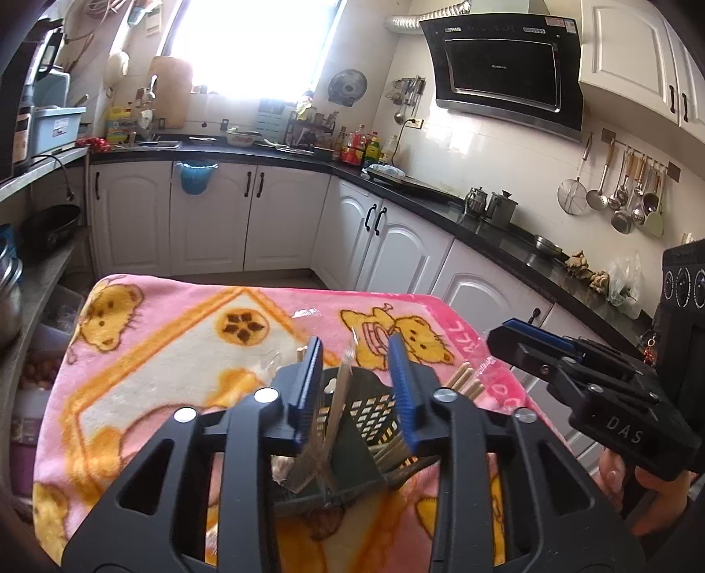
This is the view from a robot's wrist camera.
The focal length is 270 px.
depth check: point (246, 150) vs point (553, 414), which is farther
Point (246, 150)

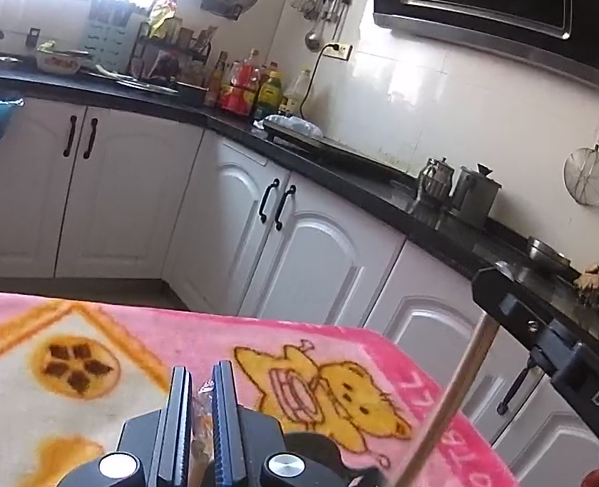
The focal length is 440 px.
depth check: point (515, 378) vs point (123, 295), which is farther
Point (123, 295)

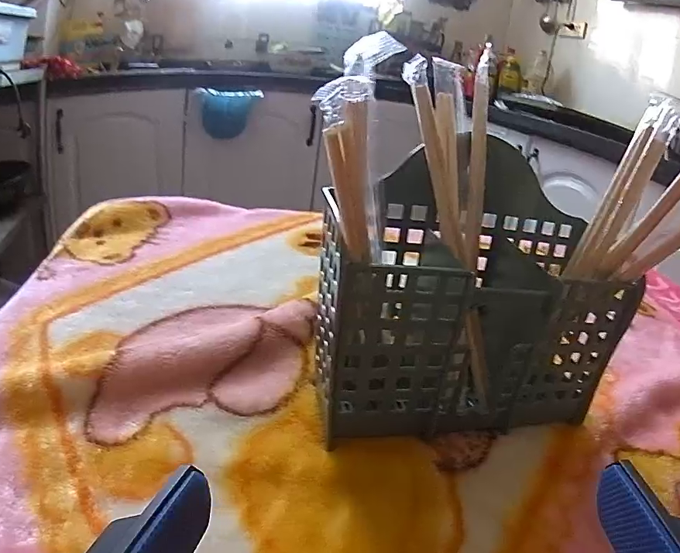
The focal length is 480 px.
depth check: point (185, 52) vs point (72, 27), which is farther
Point (185, 52)

